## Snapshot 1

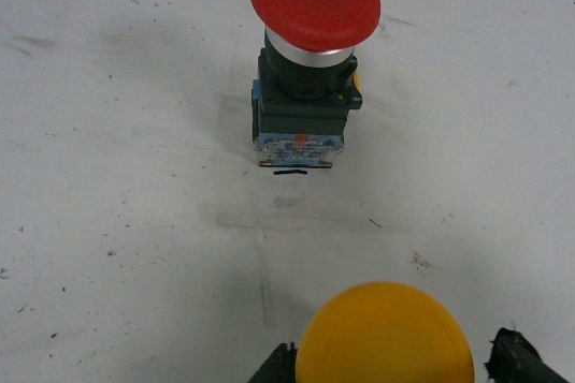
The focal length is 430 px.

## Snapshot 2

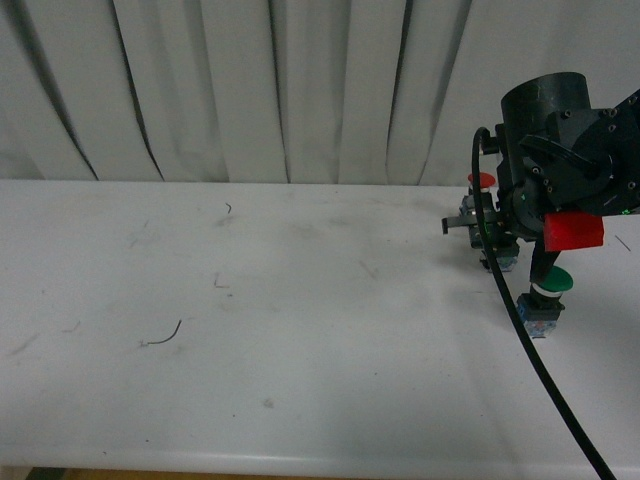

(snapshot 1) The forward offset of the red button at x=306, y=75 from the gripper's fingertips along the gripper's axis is 7.2 centimeters.
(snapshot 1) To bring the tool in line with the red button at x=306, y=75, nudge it left.
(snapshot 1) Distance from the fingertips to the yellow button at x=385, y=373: 1.5 centimeters.
